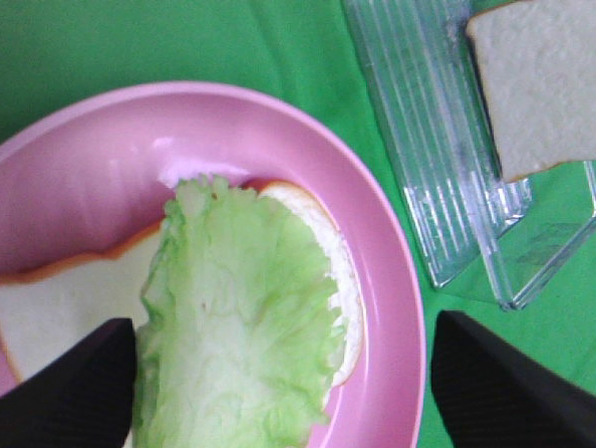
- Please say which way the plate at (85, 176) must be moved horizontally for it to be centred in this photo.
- right
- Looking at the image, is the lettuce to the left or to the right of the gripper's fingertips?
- left
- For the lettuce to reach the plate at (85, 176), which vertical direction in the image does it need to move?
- up
